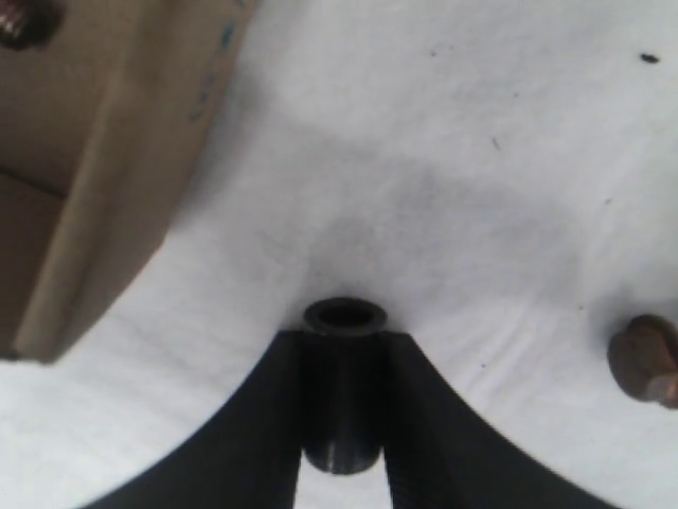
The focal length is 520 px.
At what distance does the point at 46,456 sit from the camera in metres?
0.126

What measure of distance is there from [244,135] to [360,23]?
32mm

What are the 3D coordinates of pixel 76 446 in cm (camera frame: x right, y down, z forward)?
(-6.2, 5.1, 12.5)

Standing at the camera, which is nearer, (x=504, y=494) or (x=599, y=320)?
(x=504, y=494)

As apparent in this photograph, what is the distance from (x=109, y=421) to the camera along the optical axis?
124 mm

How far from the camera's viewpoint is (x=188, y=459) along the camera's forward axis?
69 mm

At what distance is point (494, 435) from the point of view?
7.7 cm

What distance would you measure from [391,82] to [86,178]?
0.065 meters

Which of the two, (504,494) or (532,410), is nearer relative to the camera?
(504,494)

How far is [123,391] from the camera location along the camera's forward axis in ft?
0.400

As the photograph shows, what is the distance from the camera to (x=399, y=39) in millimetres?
104

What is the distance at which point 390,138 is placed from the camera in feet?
0.357

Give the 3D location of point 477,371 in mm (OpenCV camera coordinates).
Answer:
(32, 33, 122)

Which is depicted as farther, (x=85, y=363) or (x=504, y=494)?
(x=85, y=363)

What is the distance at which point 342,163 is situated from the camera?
0.361 feet

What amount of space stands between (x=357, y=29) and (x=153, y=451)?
0.106 meters

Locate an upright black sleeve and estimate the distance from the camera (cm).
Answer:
(342,423), 10.4 cm

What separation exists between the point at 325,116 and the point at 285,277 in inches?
1.42
